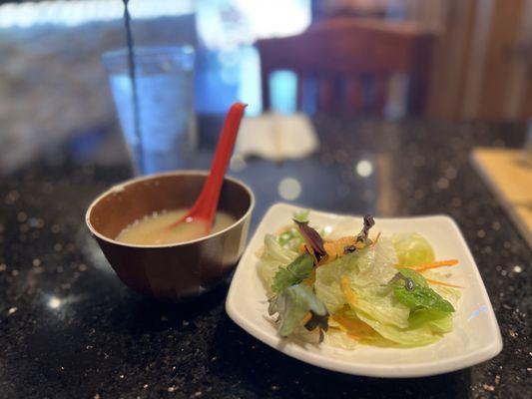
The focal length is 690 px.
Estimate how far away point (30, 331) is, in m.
0.49
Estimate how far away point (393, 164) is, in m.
0.76
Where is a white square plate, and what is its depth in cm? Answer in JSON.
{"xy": [375, 359], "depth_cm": 41.5}
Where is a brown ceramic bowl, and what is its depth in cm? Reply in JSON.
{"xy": [171, 258], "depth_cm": 45.2}
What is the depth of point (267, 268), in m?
0.48
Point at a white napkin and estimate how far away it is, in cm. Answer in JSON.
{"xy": [276, 137], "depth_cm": 81.2}
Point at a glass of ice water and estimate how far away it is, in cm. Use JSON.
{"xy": [155, 105], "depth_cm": 62.5}
